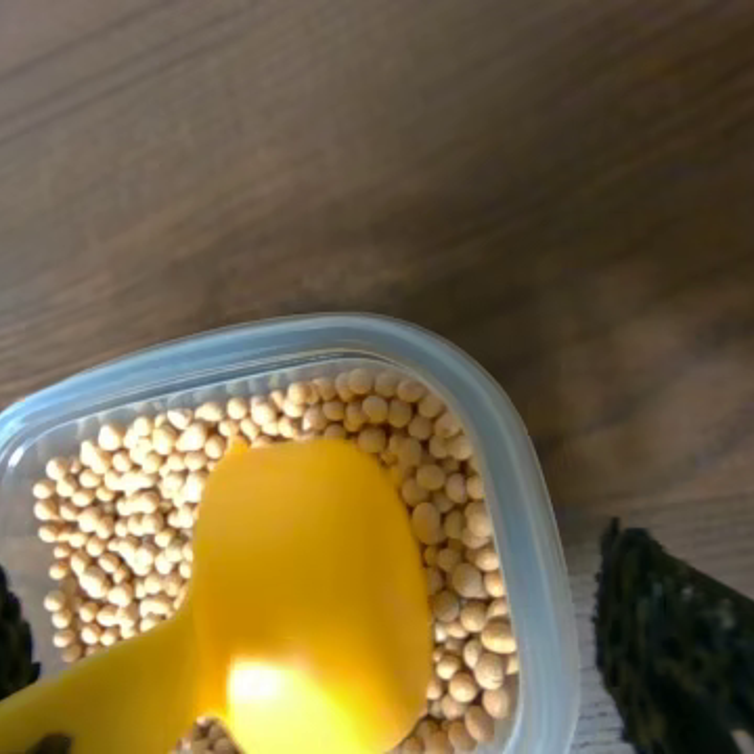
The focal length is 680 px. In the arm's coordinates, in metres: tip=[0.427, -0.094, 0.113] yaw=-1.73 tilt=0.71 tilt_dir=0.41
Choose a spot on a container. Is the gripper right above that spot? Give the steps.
Container: at (244, 359)
Going straight down, the gripper lands at: (346, 595)
Offset right in the picture ≈ -0.035 m
Offset up in the picture ≈ 0.048 m
Picture right, in the arm's axes = (cos(yaw), sin(yaw)) = (cos(-1.73), sin(-1.73)) = (-0.159, -0.987)
Picture up, in the arm's axes = (-sin(yaw), cos(yaw)) = (0.987, -0.159)
Move = offset right × picture right + offset up × picture up = -0.035 × (-0.159, -0.987) + 0.048 × (0.987, -0.159) = (0.053, 0.027) m
Goal = tip + move = (0.427, -0.094) + (0.053, 0.027) = (0.480, -0.067) m
Length of the move = √(0.053² + 0.027²) = 0.059 m
Lined up (within 0.02 m)? 0.059 ≥ 0.02, so no
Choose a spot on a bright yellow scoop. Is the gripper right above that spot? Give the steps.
Bright yellow scoop: at (290, 679)
Going straight down, the gripper lands at: (346, 595)
Offset right in the picture ≈ -0.008 m
Offset up in the picture ≈ -0.012 m
Picture right, in the arm's axes = (cos(yaw), sin(yaw)) = (cos(-1.73), sin(-1.73)) = (-0.159, -0.987)
Picture up, in the arm's axes = (-sin(yaw), cos(yaw)) = (0.987, -0.159)
Move = offset right × picture right + offset up × picture up = -0.008 × (-0.159, -0.987) + (-0.012) × (0.987, -0.159) = (-0.011, 0.010) m
Goal = tip + move = (0.427, -0.094) + (-0.011, 0.010) = (0.416, -0.084) m
Length of the move = √((-0.011)² + 0.010²) = 0.015 m
Lined up (within 0.02 m)? 0.015 < 0.02, so yes
